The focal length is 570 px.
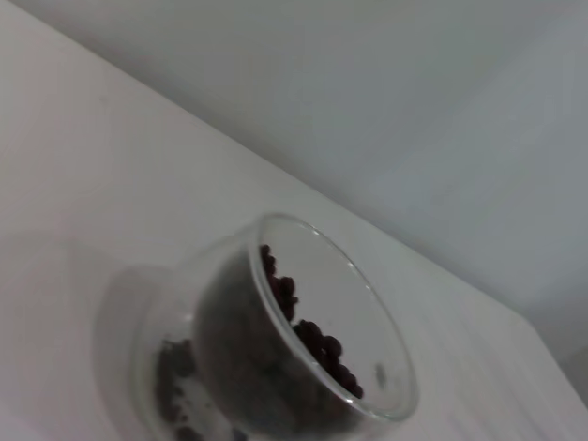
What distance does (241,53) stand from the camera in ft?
1.315

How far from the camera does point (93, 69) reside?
0.346 meters

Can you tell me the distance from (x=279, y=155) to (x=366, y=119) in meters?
0.080

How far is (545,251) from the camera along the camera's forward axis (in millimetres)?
774

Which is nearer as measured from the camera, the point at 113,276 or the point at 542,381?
the point at 113,276

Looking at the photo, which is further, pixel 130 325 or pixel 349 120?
pixel 349 120

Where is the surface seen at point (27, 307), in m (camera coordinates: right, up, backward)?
(-0.095, -0.031, -0.205)

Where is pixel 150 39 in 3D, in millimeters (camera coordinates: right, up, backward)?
(-92, 117, -371)

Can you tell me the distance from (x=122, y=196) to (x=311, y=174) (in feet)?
0.830

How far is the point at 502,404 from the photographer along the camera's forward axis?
541 mm

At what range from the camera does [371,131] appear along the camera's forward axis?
1.657 feet

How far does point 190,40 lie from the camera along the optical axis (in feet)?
1.249

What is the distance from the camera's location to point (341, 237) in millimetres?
498

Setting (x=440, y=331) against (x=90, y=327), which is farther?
(x=440, y=331)

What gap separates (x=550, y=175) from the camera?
64.8 cm

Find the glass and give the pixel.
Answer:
(304, 352)

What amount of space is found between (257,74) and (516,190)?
370mm

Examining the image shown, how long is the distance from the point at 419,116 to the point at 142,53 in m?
0.251
